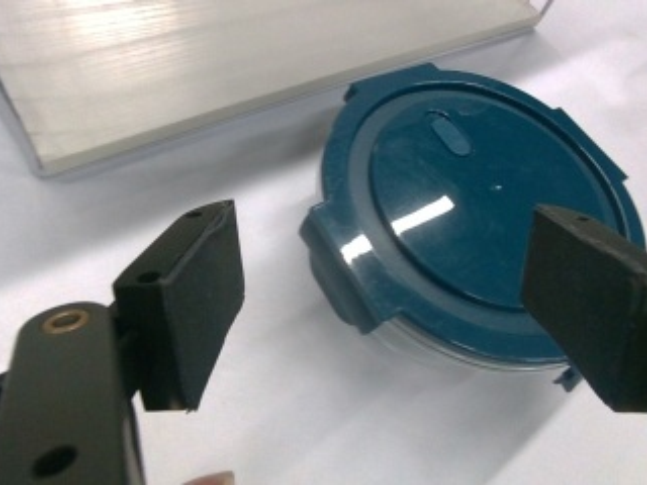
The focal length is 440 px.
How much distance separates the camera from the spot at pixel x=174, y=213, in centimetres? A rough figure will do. 23 cm
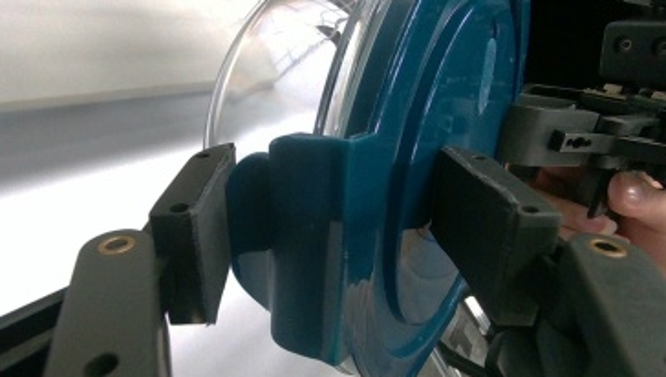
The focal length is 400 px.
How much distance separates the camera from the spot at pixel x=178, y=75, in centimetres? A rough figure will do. 31 cm
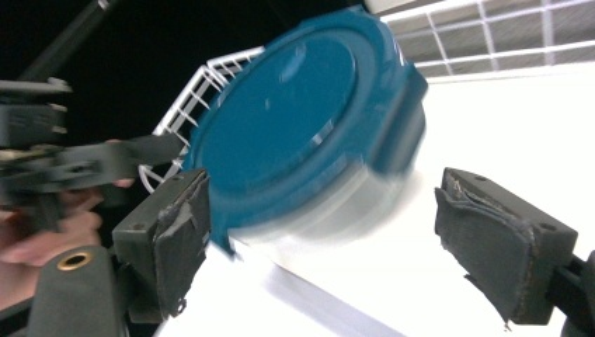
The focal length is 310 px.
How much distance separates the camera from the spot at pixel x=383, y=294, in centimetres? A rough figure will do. 33 cm
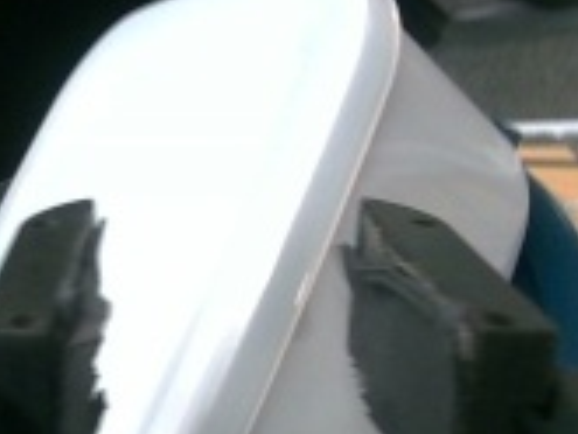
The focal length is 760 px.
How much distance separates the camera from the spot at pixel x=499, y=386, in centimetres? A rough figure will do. 7 cm
